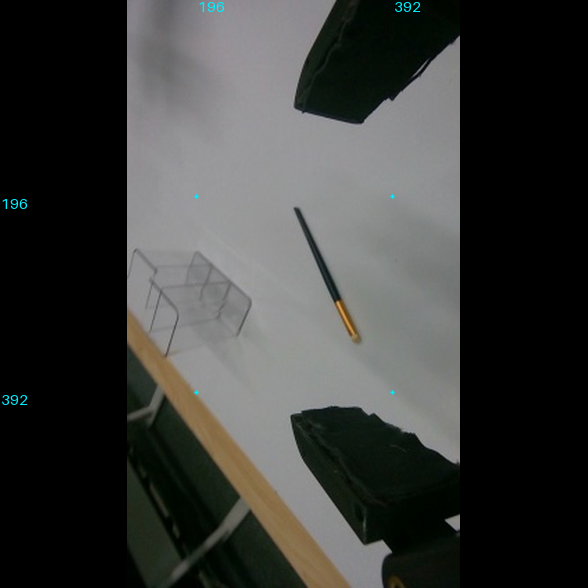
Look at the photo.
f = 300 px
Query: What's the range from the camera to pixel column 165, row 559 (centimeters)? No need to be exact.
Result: ~129 centimeters
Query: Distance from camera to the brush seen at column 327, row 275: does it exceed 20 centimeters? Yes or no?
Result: Yes
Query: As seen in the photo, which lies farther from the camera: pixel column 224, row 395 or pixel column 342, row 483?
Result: Pixel column 224, row 395
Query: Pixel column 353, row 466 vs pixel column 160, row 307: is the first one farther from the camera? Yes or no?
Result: No
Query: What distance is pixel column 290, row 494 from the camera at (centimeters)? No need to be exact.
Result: ~36 centimeters
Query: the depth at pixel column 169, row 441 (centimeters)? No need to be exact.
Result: ~176 centimeters
